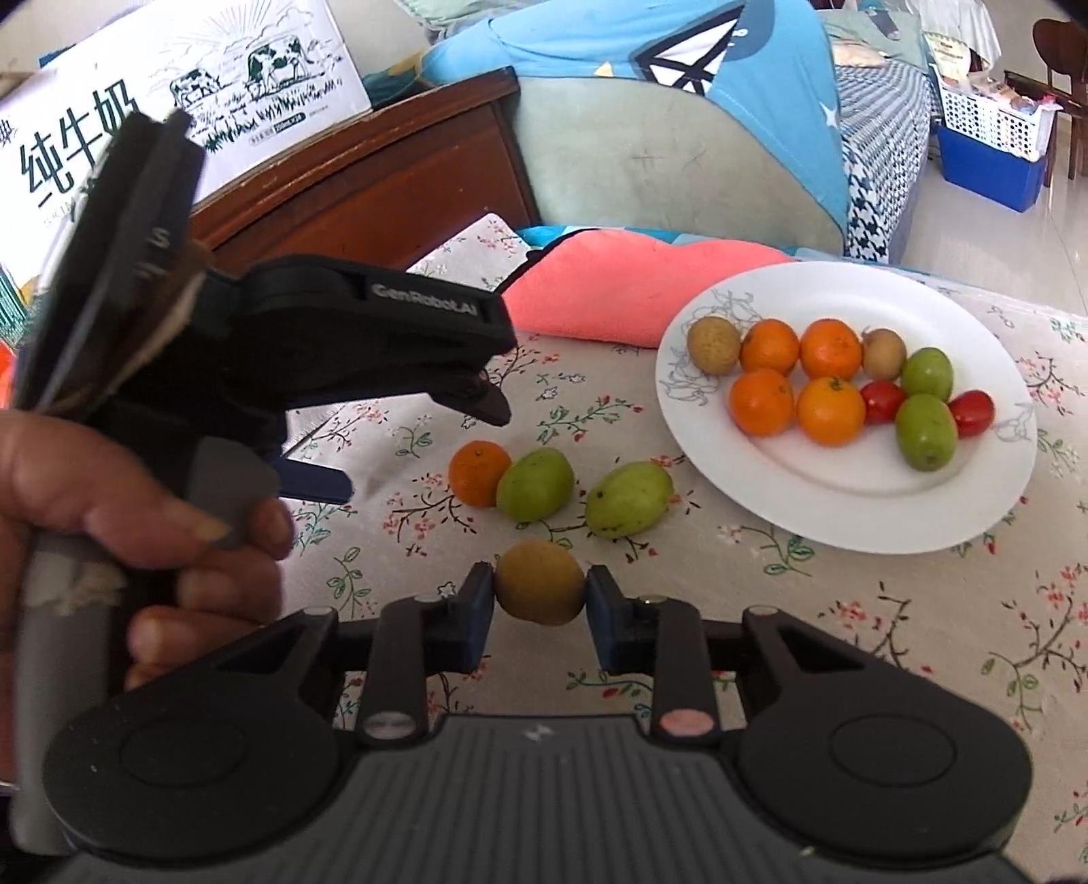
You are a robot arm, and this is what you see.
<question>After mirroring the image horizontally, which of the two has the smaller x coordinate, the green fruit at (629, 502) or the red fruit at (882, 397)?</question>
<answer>the red fruit</answer>
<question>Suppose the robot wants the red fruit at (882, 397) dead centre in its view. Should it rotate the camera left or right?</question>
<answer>right</answer>
